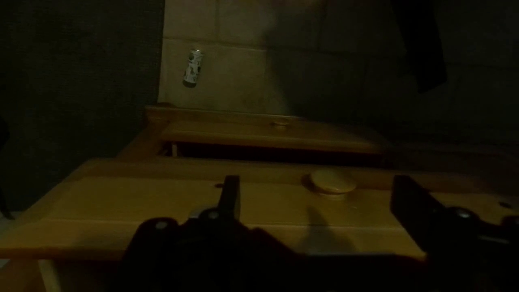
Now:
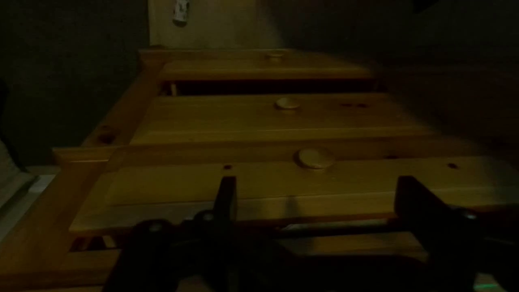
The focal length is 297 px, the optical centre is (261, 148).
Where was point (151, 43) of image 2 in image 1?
[159, 100]
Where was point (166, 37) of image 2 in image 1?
[175, 96]
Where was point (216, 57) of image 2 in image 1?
[221, 120]
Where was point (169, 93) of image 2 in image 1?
[169, 153]
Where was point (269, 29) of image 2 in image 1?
[277, 96]
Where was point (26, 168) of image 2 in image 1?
[11, 214]
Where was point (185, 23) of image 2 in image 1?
[194, 85]
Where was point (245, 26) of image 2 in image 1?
[254, 92]
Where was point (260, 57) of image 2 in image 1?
[265, 124]
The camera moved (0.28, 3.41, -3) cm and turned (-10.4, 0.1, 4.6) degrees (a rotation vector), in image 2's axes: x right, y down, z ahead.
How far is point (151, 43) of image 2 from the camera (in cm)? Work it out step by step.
In image 1: (159, 100)
Lens distortion: small
Corrected for the turn = (159, 100) rotated by (10.4, -0.1, -4.6) degrees = (148, 51)
Disparity in y = 51 - 43 = 8 px, too small to triangulate
Estimated depth ~ 86.8 cm
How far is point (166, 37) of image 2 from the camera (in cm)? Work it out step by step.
In image 1: (175, 96)
Lens distortion: small
Corrected for the turn = (175, 96) rotated by (10.4, -0.1, -4.6) degrees = (164, 46)
Disparity in y = 46 - 37 = 9 px, too small to triangulate
Estimated depth ~ 86.3 cm
